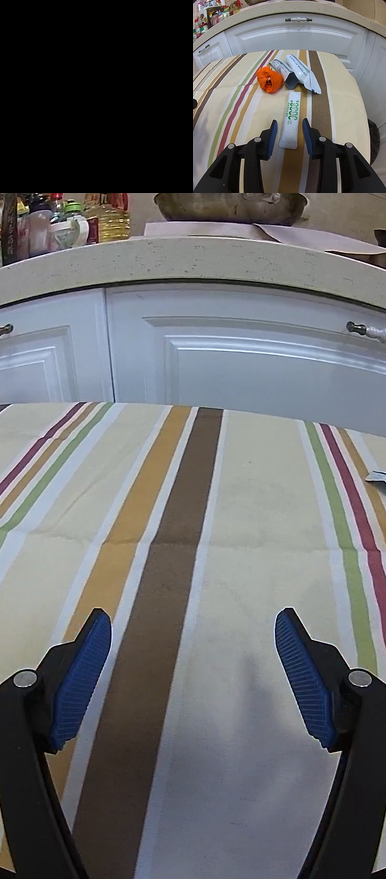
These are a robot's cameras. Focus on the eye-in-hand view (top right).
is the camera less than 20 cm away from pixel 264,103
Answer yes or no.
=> yes
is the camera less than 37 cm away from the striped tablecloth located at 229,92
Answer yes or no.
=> yes
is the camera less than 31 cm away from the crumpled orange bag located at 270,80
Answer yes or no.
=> yes
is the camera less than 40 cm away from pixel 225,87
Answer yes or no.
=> yes
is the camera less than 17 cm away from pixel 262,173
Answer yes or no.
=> yes
